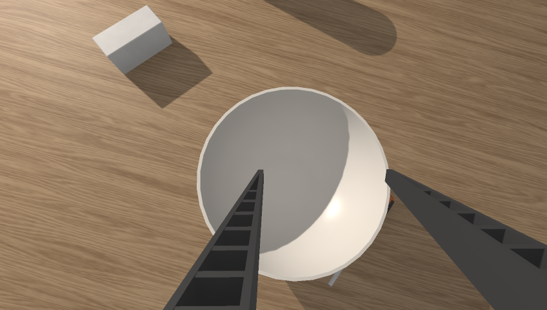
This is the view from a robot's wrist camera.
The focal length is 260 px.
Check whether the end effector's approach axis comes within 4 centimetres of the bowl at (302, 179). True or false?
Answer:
False.
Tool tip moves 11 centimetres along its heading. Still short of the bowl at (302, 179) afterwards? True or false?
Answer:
True.
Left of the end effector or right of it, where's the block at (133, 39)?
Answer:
Left.
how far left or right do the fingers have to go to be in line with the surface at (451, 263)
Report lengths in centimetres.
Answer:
18.8 centimetres to the right.
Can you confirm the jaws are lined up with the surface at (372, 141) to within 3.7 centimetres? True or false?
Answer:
False.
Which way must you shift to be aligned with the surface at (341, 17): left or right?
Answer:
Right.
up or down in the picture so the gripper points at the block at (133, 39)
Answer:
Up.
